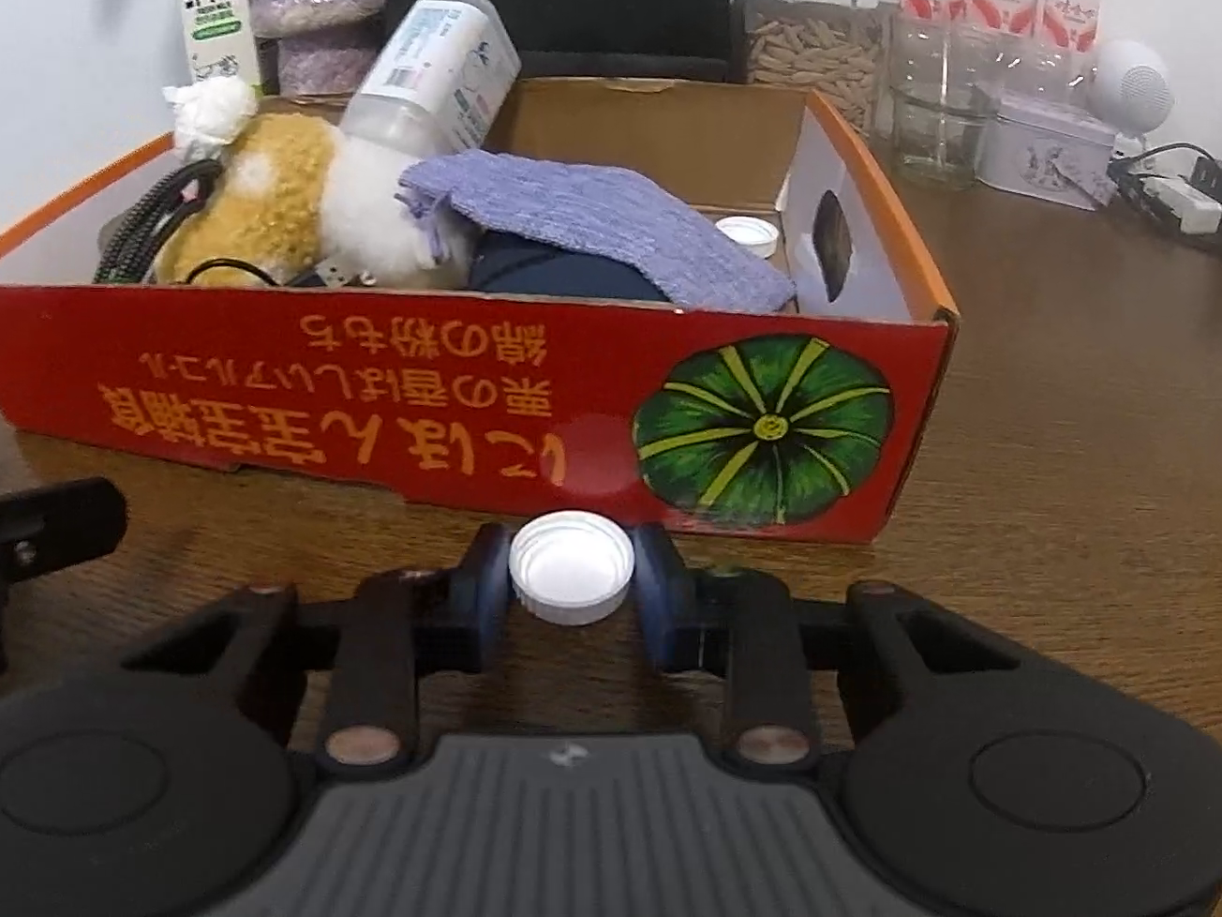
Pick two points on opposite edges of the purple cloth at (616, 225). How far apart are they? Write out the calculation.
Actual size ≈ 15.5 cm
Edge pixels: (420, 162), (791, 282)
Apparent size = √((791 − 420)² + (282 − 162)²) = 390 px
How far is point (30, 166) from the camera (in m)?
0.774
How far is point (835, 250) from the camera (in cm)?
23.4
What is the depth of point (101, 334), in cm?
17.2
